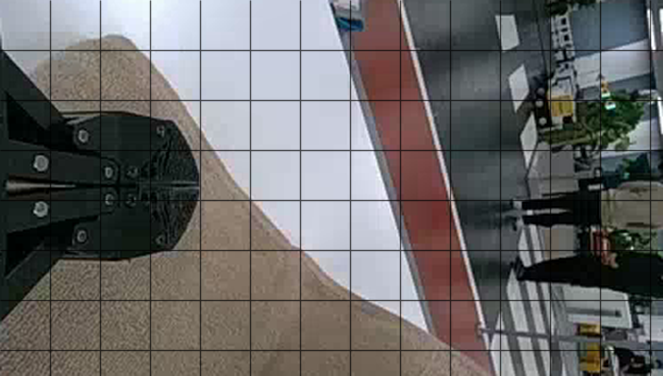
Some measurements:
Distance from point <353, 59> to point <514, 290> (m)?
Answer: around 3.58 metres
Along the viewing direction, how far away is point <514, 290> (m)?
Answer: around 4.40 metres
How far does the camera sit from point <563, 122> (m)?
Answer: around 7.61 metres
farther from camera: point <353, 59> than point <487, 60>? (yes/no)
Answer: no
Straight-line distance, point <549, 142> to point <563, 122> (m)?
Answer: around 0.49 metres
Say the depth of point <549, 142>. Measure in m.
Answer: around 7.58 metres
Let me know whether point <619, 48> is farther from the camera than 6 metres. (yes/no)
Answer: yes
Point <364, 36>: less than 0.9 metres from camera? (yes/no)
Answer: no
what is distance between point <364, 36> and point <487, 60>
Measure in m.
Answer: around 3.31 metres
